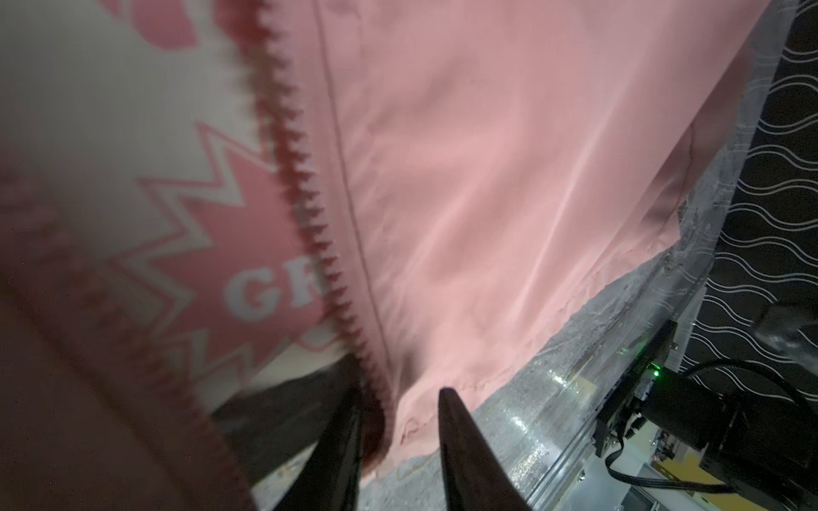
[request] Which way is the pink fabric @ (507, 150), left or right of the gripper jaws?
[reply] right
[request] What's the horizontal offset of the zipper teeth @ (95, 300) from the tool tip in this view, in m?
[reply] 0.049 m to the left
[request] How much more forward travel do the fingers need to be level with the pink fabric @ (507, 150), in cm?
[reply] approx. 1.6 cm
